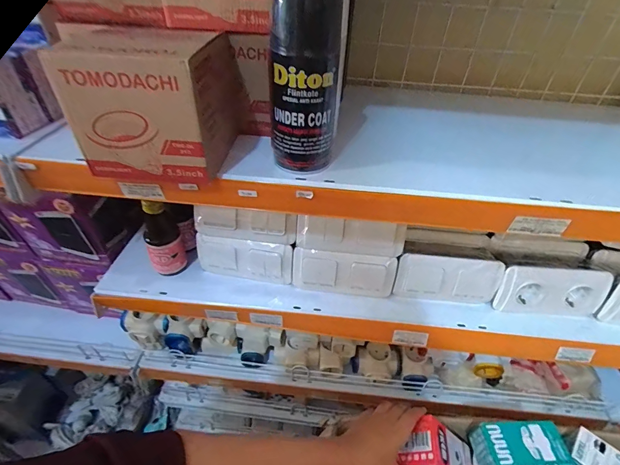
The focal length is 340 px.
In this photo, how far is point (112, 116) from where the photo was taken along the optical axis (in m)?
0.303

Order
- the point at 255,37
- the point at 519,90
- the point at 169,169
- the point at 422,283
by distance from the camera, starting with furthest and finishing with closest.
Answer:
the point at 519,90
the point at 422,283
the point at 255,37
the point at 169,169

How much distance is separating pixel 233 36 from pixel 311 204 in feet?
0.644

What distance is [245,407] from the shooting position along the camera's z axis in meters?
0.785

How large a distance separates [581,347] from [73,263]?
0.853 metres

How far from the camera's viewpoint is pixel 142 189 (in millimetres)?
375

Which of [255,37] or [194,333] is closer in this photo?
[255,37]

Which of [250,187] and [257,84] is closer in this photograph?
[250,187]

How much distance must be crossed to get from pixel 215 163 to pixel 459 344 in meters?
0.422

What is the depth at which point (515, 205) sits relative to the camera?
1.107 ft

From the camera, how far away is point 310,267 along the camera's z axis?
0.502 metres

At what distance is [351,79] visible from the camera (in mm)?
577

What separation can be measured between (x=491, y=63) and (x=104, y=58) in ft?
1.931

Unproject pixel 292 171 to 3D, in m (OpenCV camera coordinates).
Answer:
(-0.019, -0.065, 0.361)

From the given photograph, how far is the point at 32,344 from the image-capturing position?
72.7cm

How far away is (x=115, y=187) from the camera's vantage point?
37.2 cm

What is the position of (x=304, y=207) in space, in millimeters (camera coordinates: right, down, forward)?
(-6, -28, 366)

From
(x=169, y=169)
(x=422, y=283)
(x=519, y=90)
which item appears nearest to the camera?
(x=169, y=169)

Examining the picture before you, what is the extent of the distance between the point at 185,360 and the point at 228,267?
278 mm

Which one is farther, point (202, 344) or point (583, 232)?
point (202, 344)

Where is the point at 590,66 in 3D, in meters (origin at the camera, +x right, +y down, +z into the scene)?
(0.477, -0.283, 0.571)

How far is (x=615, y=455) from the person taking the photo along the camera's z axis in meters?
0.448

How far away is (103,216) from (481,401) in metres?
0.814
